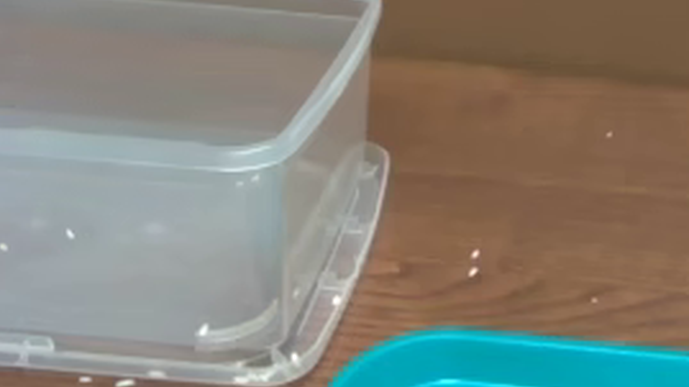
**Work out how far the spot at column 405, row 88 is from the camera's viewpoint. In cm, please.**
58.5 cm

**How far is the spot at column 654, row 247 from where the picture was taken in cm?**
40.9 cm

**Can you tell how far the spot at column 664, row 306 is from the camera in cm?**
37.1 cm

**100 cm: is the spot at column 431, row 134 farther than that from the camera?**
No

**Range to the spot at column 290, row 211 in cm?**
32.4 cm

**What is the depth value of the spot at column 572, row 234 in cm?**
42.4 cm

